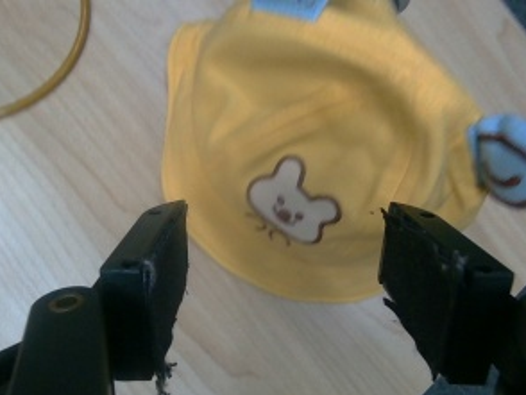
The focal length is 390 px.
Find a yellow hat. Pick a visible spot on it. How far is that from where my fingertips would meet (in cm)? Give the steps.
Where the fingertips would meet: at (276, 244), depth ≈ 11.2 cm
Yellow hat: at (321, 117), depth ≈ 17.4 cm
Forward = object depth − fingertip depth = 17.4 − 11.2 = 6.2 cm
Right of the fingertips ≈ 2.5 cm
Down from the fingertips ≈ -5.2 cm
Distance = √(forward² + right² + down²) = √(6.2² + 2.5² + (-5.2)²) = 8.5 cm
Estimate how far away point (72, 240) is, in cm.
24.1
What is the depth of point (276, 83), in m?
0.180
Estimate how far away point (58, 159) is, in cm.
24.5
